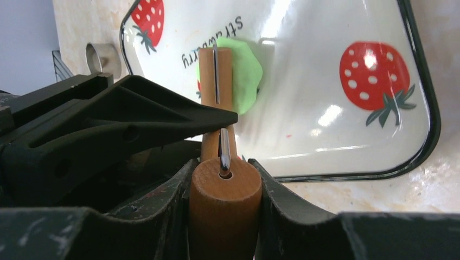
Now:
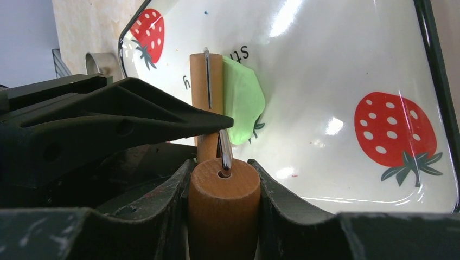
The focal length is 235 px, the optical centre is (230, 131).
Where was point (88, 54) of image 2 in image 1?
[88, 45]
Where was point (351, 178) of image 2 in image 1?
[340, 128]
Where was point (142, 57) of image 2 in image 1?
[143, 42]
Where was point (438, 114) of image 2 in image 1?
[410, 52]
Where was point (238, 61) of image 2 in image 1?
[233, 33]
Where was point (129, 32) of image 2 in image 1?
[131, 18]
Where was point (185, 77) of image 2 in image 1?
[184, 56]
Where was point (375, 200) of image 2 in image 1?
[362, 145]
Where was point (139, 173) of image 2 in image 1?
moved
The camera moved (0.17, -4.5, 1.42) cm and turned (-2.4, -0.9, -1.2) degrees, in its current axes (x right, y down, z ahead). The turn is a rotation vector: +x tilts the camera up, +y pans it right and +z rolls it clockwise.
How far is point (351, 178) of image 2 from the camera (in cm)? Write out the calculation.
In image 1: (340, 128)
Lens distortion: small
Without the rotation = (340, 128) rotated by (2.4, 0.9, 1.2) degrees = (345, 120)
Disparity in y = 120 - 178 = -58 px
Pixels from centre = 120 - 131 = -11 px
Depth = (focal length · move down - pixels from centre · move ahead) / disparity = (235 · (-4.5) - (-11) · 1.42) / (-58) = (-1057.5 - (-15.62)) / (-58) = -1041.88 / (-58) = 18.0 cm
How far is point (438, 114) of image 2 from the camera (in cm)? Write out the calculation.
In image 1: (410, 52)
Lens distortion: small
Without the rotation = (410, 52) rotated by (2.4, 0.9, 1.2) degrees = (420, 44)
Disparity in y = 44 - 114 = -70 px
Pixels from centre = 44 - 131 = -87 px
Depth = (focal length · move down - pixels from centre · move ahead) / disparity = (235 · (-4.5) - (-87) · 1.42) / (-70) = (-1057.5 - (-123.54)) / (-70) = -933.96 / (-70) = 13.3 cm
